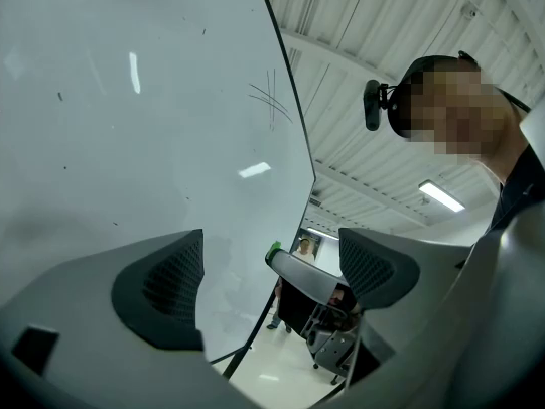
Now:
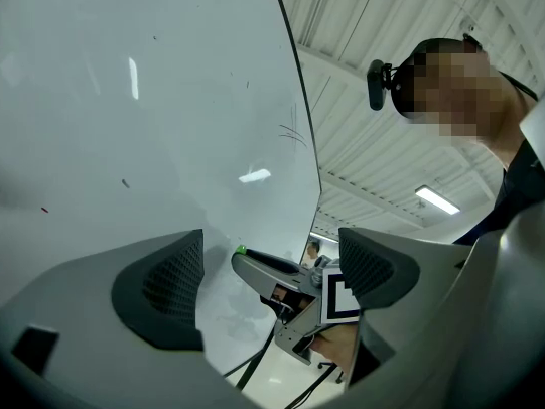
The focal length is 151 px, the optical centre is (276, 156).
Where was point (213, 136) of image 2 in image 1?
[152, 70]
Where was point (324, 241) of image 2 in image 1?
[325, 238]
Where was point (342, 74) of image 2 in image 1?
[341, 61]
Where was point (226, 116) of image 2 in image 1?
[171, 54]
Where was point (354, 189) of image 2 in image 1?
[355, 185]
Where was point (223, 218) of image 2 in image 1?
[159, 166]
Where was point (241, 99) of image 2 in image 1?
[193, 42]
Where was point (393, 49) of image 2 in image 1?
[393, 35]
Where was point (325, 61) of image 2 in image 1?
[324, 49]
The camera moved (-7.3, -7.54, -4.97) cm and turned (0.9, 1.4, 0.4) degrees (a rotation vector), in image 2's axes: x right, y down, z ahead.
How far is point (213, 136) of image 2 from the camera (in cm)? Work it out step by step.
Match in image 1: (152, 70)
Lens distortion: too large to triangulate
Depth ≈ 18.7 cm
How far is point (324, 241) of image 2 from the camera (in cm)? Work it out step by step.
Match in image 1: (325, 238)
Lens distortion: too large to triangulate
Depth ≈ 533.5 cm
